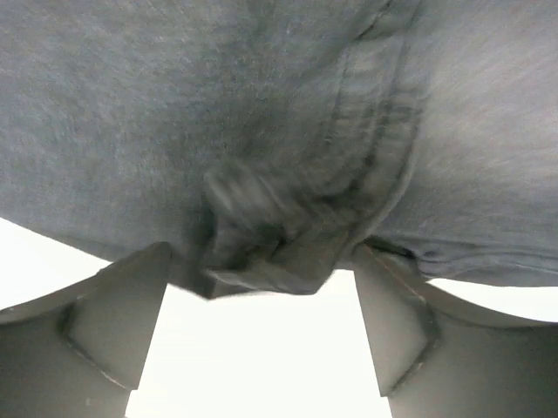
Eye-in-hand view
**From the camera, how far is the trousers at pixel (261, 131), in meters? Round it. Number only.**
0.16

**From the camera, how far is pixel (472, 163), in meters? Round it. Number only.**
0.15

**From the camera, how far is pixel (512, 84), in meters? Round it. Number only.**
0.14

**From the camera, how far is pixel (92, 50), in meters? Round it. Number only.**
0.15

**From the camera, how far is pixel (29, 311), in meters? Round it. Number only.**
0.08

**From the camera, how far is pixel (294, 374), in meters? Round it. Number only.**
0.28

